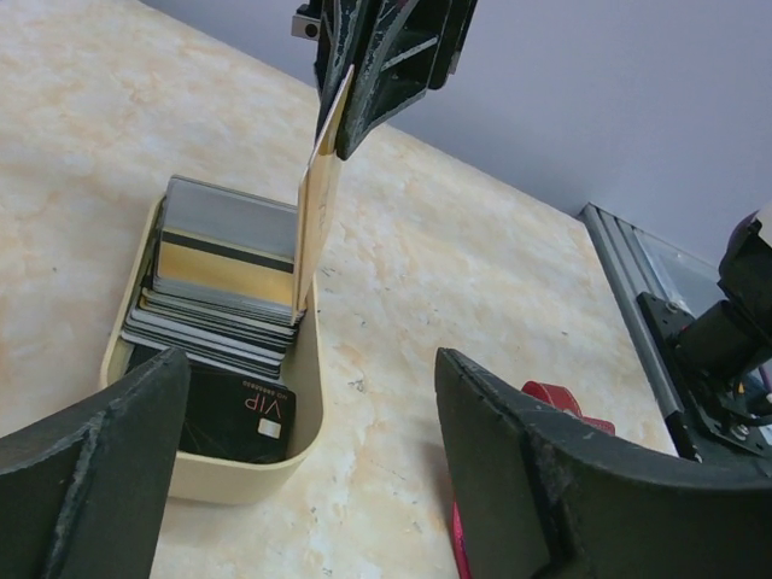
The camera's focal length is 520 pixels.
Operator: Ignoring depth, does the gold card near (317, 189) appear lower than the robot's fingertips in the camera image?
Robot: No
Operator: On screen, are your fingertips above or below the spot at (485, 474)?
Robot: Above
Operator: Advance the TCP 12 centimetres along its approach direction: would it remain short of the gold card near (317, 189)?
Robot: No
